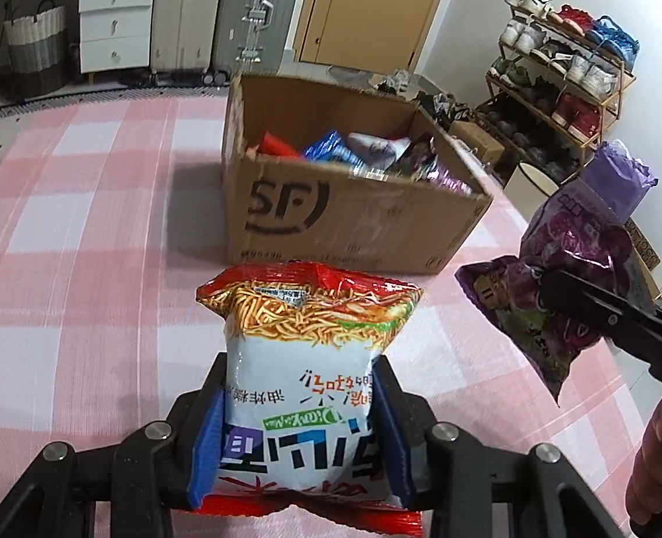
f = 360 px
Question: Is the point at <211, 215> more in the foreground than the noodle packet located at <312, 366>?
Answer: No.

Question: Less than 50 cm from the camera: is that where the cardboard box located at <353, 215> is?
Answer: Yes.

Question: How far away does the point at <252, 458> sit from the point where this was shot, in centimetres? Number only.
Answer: 8.8

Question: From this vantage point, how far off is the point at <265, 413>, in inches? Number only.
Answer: 3.6

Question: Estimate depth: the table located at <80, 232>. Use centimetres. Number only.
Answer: 28.2

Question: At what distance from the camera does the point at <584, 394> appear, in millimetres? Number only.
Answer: 327

